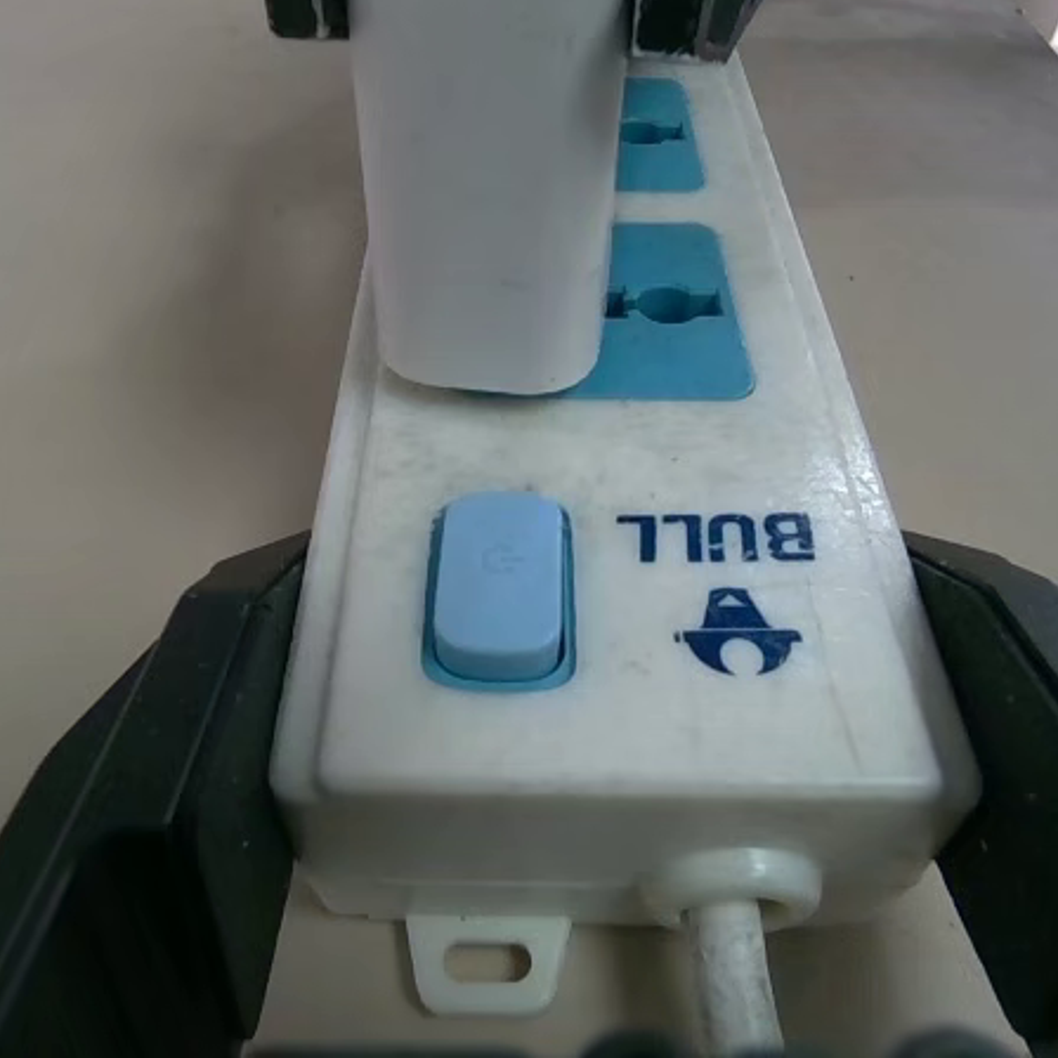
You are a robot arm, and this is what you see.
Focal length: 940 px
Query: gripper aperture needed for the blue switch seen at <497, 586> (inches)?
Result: 0.5 in
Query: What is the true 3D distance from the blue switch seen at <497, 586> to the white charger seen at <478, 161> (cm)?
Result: The distance is about 3.8 cm.
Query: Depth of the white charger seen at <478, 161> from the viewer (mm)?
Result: Its depth is about 82 mm.
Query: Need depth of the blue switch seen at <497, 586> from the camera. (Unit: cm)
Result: Close to 8.4 cm.
